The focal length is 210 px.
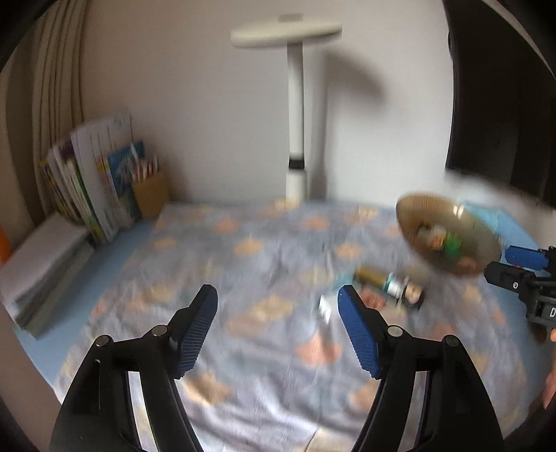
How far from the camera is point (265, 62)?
1.142 feet

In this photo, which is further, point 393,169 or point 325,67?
point 393,169

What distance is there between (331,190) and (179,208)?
0.376 m

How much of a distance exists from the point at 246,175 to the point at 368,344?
18.85 inches

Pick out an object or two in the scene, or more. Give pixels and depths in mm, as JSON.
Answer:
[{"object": "white desk lamp", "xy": [295, 104], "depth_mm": 330}, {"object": "pencil holder", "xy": [149, 198], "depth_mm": 465}, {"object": "patterned cloth", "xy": [243, 264], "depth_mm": 353}, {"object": "white charger", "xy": [325, 309], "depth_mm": 253}]

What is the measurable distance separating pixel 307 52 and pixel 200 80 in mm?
246

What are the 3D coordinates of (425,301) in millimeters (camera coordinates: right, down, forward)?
(232, 107, 258)

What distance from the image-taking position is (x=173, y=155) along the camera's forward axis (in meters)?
0.487

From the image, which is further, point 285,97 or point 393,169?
point 393,169

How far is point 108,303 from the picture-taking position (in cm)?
26.9

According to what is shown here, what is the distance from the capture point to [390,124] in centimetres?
38.6

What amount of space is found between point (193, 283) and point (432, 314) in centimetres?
37.7

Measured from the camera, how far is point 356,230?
42.1 centimetres

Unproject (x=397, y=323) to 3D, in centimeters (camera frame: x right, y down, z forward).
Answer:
(16.6, 12.4, 24.0)

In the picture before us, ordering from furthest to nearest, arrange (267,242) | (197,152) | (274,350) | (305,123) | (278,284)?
(197,152) > (305,123) > (267,242) > (278,284) > (274,350)

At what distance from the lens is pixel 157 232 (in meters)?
0.441

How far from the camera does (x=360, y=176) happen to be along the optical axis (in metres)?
0.468

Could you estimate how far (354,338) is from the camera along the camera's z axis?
3.25 inches
